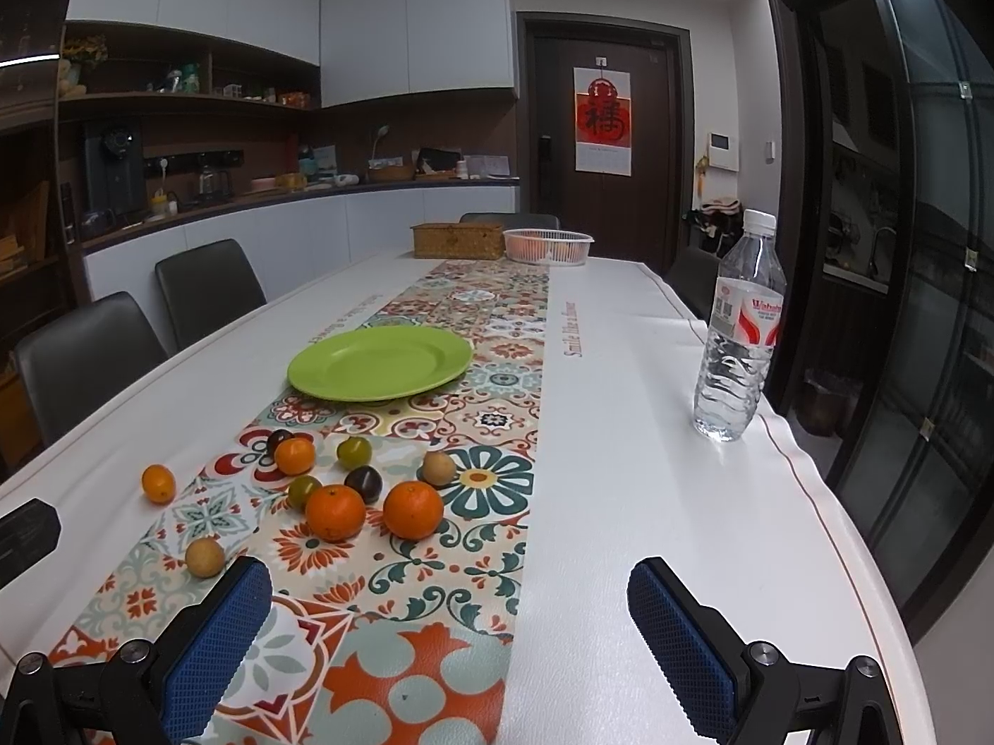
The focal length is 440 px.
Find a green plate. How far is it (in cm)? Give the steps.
Pixel: (386, 362)
Endpoints: (288, 374), (471, 353)
Size in the image = sqrt((471 - 288)^2 + (374 - 353)^2) = 184 px
Actual size: about 21.5 cm
Distance from the camera = focal length * actual size / size in the image = 440 * 21.5 / 184 = 51.4 cm
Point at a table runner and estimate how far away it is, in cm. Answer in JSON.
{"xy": [351, 731], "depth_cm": 17.0}
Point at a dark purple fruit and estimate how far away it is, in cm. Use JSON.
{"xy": [363, 480], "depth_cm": 31.0}
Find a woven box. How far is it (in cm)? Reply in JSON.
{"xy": [434, 241], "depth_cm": 117.6}
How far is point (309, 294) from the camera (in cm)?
90.1
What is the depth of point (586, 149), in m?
2.03
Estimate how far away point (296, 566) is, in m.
0.27
